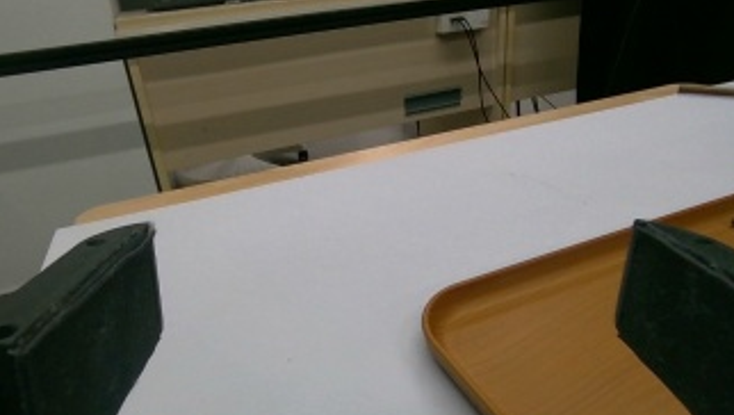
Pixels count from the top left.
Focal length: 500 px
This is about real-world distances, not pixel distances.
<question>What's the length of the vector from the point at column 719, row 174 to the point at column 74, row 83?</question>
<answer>128.4 centimetres</answer>
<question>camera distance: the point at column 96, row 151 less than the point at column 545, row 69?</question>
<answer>yes</answer>
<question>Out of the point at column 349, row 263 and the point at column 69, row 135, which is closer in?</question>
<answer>the point at column 349, row 263</answer>
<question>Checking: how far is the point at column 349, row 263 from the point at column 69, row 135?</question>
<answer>117.8 centimetres</answer>
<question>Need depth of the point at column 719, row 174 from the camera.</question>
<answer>38.1 centimetres</answer>
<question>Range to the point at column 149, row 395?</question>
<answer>21.1 centimetres</answer>
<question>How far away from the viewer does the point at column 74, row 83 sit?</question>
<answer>116.4 centimetres</answer>
